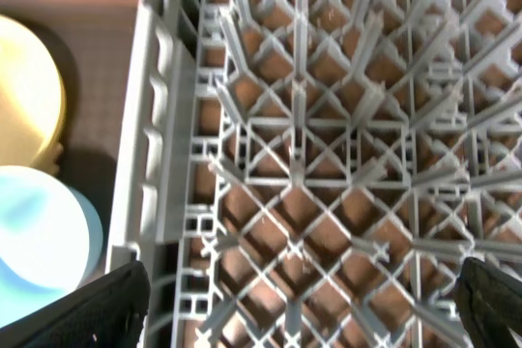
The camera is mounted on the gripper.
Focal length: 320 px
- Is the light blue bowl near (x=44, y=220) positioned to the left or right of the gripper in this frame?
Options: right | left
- left
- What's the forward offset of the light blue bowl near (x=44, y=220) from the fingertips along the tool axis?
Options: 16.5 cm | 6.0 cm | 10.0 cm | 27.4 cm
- 16.5 cm
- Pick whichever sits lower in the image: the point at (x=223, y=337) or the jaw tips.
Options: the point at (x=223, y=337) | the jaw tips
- the point at (x=223, y=337)
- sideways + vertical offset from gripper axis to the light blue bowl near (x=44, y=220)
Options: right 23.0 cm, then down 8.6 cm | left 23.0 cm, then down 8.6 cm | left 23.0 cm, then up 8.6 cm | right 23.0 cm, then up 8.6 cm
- left 23.0 cm, then down 8.6 cm
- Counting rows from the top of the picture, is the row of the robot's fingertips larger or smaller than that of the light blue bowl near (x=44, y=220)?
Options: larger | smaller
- larger
